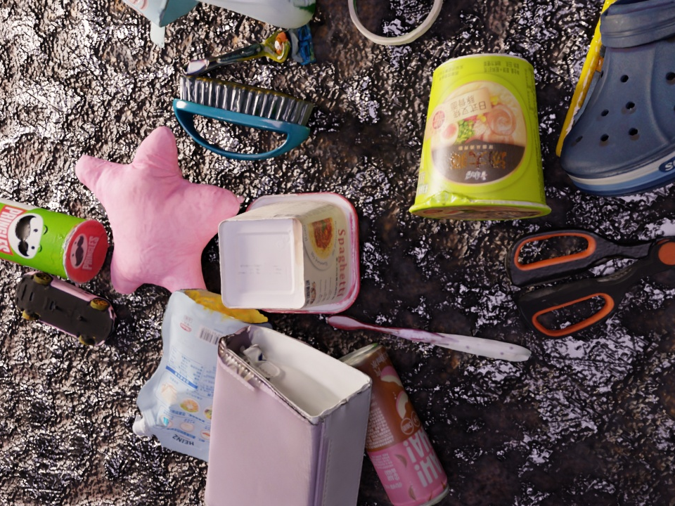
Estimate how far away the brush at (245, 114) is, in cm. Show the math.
Edge pixels: (172, 107), (309, 135)
Real size parallel to the image plane ≈ 13.5 cm
Apparent size = √((309 − 172)² + (135 − 107)²) = 140 px
Focal length ≈ 650 px
Depth = focal length × real size ÷ apparent size = 650 × 13.5 ÷ 140 = 62.7 cm
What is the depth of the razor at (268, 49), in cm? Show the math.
Edge pixels: (185, 70), (313, 43)
Real size parallel to the image plane ≈ 12.9 cm
Apparent size = √((313 − 185)² + (70 − 43)²) = 131 px
Depth = focal length × real size ÷ apparent size = 650 × 12.9 ÷ 131 = 64.0 cm
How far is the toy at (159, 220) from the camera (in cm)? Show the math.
Edge pixels: (153, 130), (203, 289)
Real size parallel to the image plane ≈ 16.8 cm
Apparent size = √((203 − 153)² + (289 − 130)²) = 167 px
Depth = focal length × real size ÷ apparent size = 650 × 16.8 ÷ 167 = 65.4 cm
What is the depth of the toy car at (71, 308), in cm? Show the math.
Edge pixels: (16, 287), (113, 329)
Real size parallel to the image plane ≈ 12.0 cm
Apparent size = √((113 − 16)² + (329 − 287)²) = 106 px
Depth = focal length × real size ÷ apparent size = 650 × 12.0 ÷ 106 = 73.6 cm
